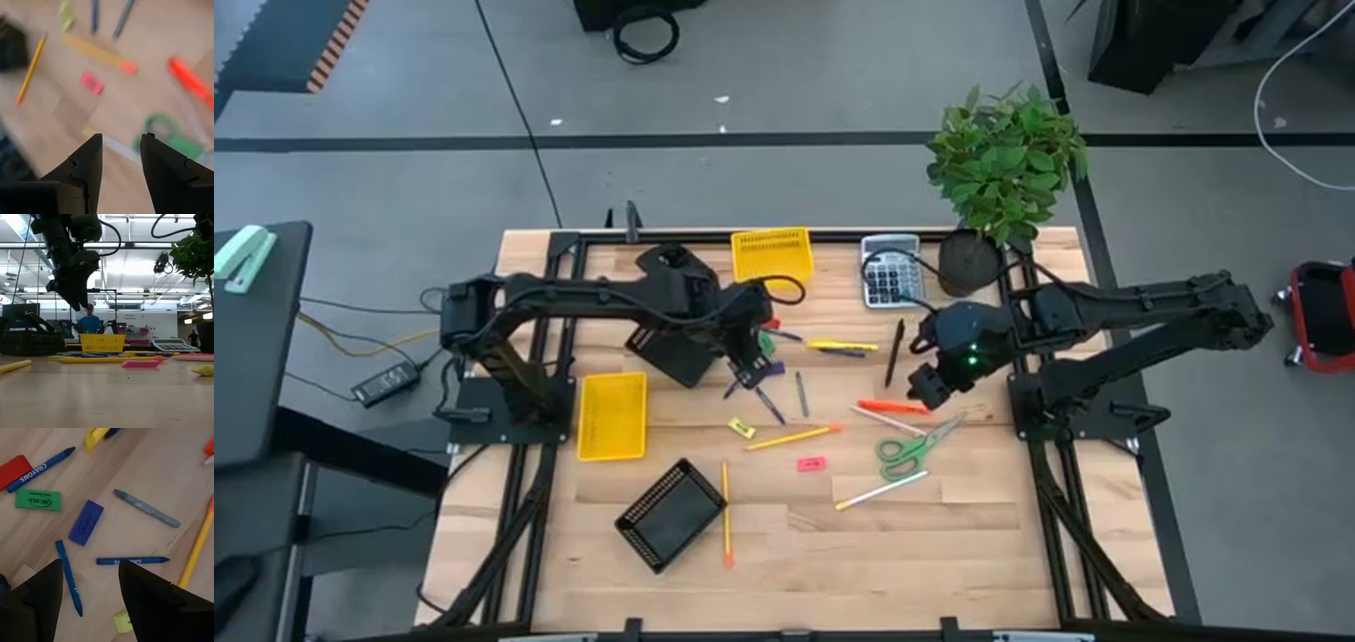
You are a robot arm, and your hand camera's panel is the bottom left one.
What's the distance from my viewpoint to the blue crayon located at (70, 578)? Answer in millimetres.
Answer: ~209 millimetres.
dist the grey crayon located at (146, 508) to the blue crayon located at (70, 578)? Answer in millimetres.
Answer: ~119 millimetres.
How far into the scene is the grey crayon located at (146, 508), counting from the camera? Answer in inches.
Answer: ~9.2 inches.
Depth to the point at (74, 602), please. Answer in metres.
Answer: ~0.209 metres.
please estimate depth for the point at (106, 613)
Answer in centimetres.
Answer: ~22.3 centimetres.
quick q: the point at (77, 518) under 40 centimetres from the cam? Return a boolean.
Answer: True
